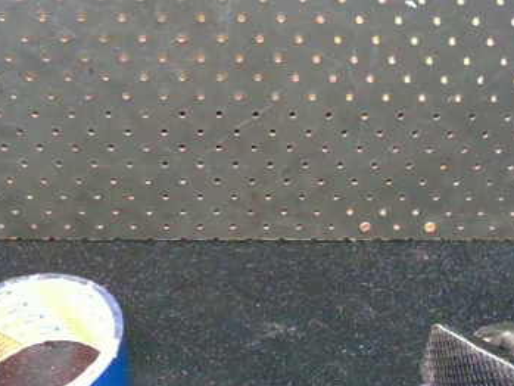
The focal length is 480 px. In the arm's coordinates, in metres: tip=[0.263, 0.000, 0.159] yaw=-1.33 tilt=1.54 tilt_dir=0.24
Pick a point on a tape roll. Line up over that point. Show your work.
Tape roll: pixel (39, 310)
Spot straight below the gripper: below the image
Offset right in the image ≈ -0.095 m
Offset up in the image ≈ 0.134 m
Image right, in the arm's axes = (cos(yaw), sin(yaw)) = (cos(-1.33), sin(-1.33)) = (0.238, -0.971)
Image up, in the arm's axes = (-sin(yaw), cos(yaw)) = (0.971, 0.238)
Move = offset right · image right + offset up · image up = -0.095 · (0.238, -0.971) + 0.134 · (0.971, 0.238) = (0.108, 0.124) m
Target = tip + move = (0.263, 0.000) + (0.108, 0.124) = (0.371, 0.124) m
Length of the move = √(0.108² + 0.124²) = 0.164 m
Lined up already (within 0.02 m)? 0.164 ≥ 0.02, so no
